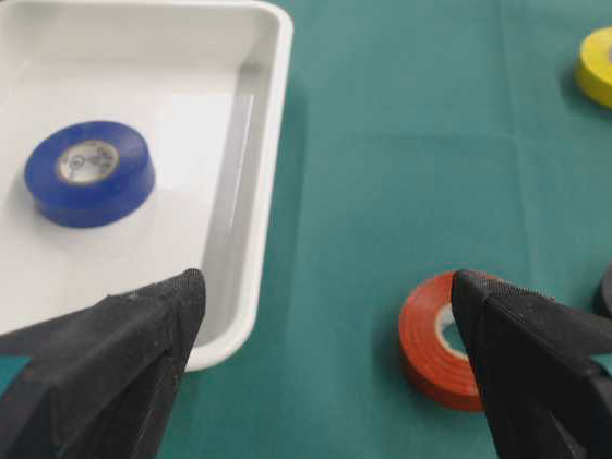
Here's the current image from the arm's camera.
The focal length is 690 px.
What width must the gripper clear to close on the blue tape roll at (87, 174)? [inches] 2.9 inches.
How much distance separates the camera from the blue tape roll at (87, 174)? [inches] 17.1 inches.
